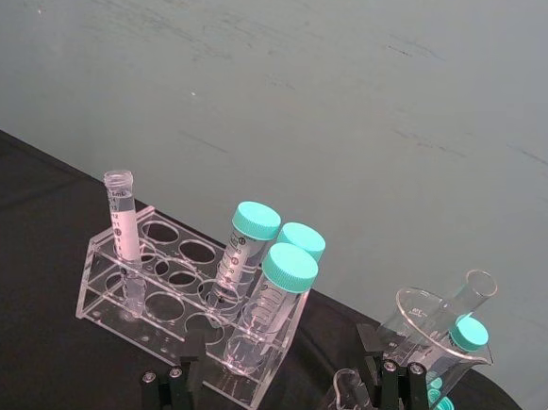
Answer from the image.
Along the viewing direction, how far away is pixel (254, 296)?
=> I'd estimate 25.0 cm.
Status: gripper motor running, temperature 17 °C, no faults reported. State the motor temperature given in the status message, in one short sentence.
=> The motor temperature is 17 °C.
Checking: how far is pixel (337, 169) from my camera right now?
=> 73.4 cm, roughly.
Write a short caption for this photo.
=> Lab tubes in a clear rack
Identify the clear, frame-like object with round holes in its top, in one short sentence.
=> It is a clear plastic test tube rack.
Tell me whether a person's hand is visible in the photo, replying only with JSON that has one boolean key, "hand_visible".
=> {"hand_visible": false}
